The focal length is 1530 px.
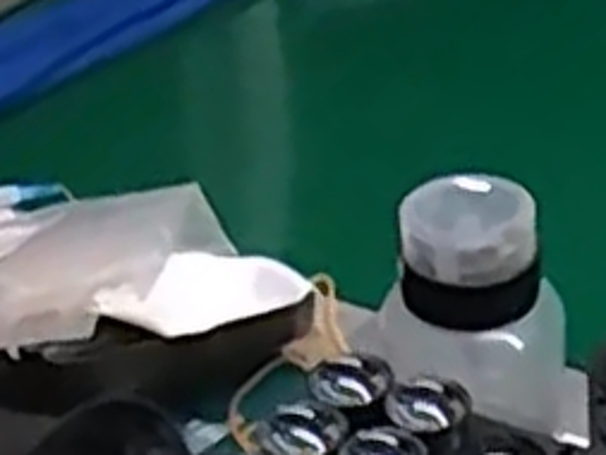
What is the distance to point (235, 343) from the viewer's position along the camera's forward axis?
22.39 inches

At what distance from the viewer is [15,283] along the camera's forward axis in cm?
59.2

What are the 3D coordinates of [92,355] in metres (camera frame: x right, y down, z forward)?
(-0.076, 0.047, 0.565)

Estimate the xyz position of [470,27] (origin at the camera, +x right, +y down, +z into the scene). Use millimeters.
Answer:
(109, -130, 994)

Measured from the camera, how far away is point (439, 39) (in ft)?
3.295

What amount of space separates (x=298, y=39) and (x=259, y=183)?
125 mm

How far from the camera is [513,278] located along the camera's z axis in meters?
0.480

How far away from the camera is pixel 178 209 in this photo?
2.008 ft

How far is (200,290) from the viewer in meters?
0.596

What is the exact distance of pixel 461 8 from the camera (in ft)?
3.249

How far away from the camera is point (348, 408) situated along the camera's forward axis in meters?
0.404

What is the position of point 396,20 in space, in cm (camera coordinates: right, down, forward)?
(6.1, -13.6, 100.7)

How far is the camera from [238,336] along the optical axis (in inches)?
22.49
